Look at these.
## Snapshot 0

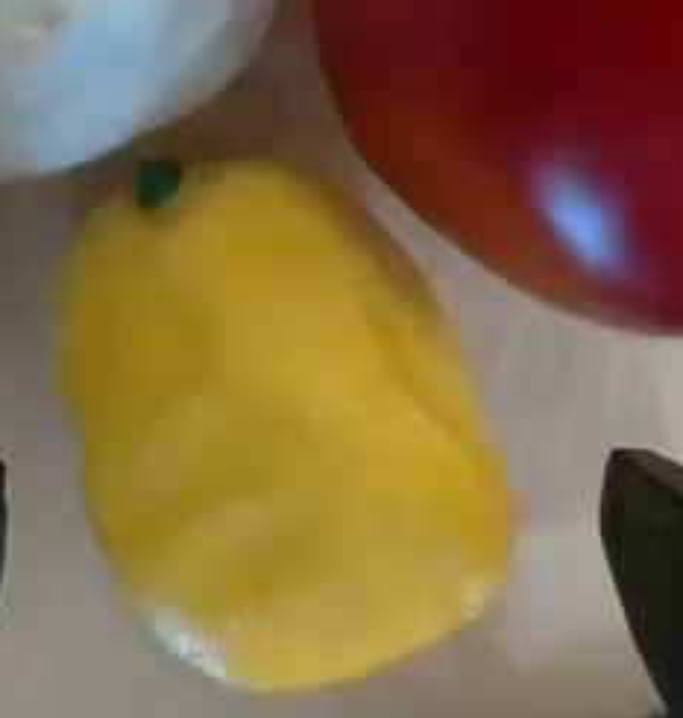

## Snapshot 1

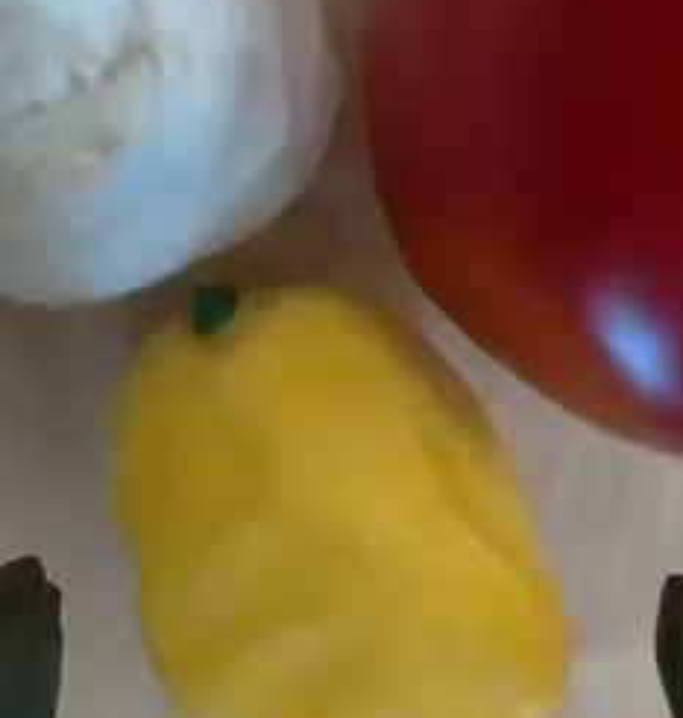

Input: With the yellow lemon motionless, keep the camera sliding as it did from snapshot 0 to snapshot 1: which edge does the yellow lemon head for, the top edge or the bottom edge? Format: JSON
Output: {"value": "the bottom edge"}
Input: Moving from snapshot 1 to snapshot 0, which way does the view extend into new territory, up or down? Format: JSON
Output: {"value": "down"}
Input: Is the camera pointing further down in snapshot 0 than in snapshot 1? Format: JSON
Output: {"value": "yes"}
